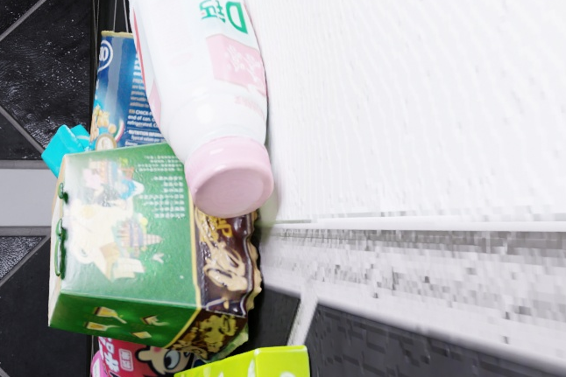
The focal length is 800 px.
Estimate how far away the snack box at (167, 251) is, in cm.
46.4
